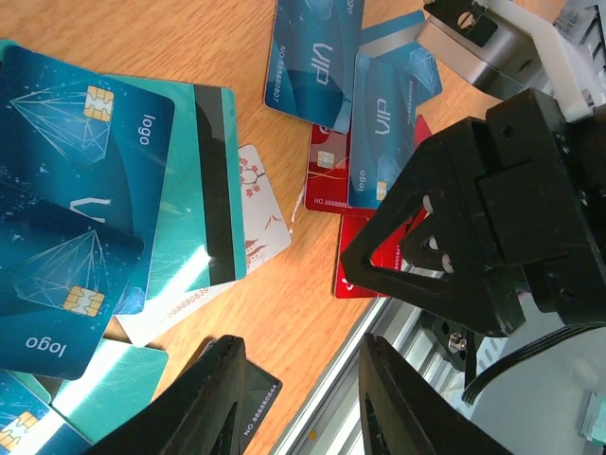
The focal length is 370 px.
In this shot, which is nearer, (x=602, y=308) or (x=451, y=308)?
(x=602, y=308)

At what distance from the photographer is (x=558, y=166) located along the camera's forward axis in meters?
0.094

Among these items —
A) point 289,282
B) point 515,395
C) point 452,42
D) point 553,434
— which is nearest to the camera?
point 452,42

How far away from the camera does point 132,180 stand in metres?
0.139

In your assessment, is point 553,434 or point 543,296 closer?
point 543,296

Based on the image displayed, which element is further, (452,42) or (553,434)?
(553,434)

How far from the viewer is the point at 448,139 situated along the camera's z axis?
117 millimetres

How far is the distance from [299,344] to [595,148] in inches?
6.01

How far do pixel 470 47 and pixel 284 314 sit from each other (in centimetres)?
14.4

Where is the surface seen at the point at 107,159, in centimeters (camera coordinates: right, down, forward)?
(-7.0, -2.3, 13.3)

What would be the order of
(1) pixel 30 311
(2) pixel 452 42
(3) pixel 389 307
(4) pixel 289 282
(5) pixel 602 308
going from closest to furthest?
(5) pixel 602 308
(1) pixel 30 311
(2) pixel 452 42
(4) pixel 289 282
(3) pixel 389 307

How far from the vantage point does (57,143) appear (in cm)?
12.3

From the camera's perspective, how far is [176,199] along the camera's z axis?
0.494 ft

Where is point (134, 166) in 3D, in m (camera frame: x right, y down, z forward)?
(-0.062, -0.022, 0.139)

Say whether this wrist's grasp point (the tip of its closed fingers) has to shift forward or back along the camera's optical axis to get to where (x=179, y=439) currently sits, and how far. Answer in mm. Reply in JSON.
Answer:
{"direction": "back", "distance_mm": 41}

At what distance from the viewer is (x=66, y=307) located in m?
0.126

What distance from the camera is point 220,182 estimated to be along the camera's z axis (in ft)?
0.533

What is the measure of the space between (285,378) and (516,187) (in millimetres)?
147

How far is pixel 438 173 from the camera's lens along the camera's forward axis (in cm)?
12.0

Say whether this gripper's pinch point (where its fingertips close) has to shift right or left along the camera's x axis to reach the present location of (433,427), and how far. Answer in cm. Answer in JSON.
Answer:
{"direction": "right", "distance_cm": 1.9}

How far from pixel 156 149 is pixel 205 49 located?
49 mm

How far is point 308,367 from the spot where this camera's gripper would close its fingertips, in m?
0.117

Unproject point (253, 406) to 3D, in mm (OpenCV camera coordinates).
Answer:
(-23, 90, 183)

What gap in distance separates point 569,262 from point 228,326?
135mm

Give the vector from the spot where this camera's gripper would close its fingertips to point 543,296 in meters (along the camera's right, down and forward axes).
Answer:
(0.068, -0.014, 0.008)

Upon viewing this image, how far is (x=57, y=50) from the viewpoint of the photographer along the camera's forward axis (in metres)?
0.125

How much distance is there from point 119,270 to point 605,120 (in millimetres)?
166
